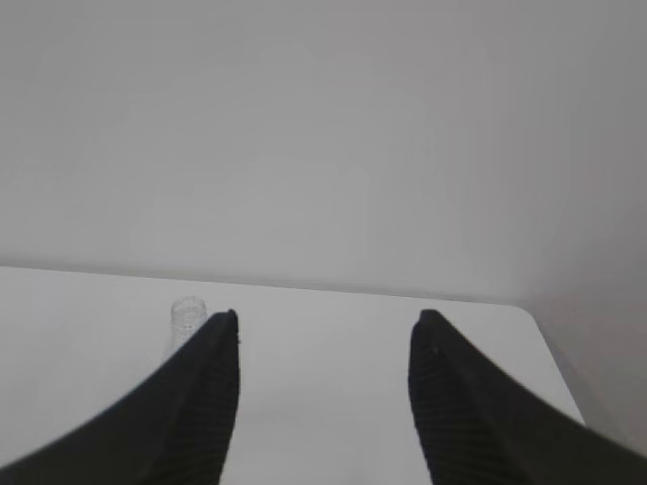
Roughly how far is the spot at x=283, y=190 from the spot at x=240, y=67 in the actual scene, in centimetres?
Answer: 16.9cm
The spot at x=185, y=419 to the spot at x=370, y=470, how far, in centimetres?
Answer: 47.1cm
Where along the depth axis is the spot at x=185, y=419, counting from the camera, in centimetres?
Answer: 7.8cm
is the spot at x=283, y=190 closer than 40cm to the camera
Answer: no
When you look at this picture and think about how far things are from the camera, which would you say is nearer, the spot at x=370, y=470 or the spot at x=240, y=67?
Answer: the spot at x=370, y=470
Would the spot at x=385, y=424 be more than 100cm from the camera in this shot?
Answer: no
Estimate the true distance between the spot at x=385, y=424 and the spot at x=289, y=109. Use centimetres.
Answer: 38.1cm
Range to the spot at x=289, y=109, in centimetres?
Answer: 60.8cm
